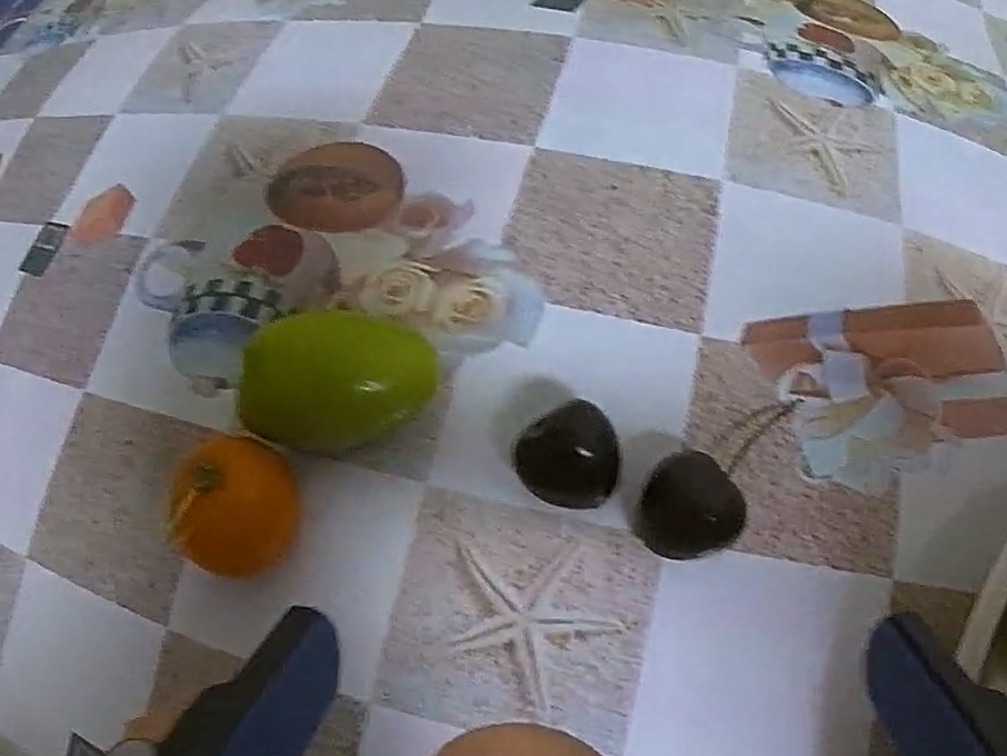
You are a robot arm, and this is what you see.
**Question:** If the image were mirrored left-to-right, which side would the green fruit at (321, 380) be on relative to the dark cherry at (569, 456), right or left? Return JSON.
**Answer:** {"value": "right"}

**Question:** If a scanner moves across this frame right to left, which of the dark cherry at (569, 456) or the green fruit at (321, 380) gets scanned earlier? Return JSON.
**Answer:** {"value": "the dark cherry"}

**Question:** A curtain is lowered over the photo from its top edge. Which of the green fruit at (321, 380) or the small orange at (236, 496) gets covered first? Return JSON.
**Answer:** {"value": "the green fruit"}

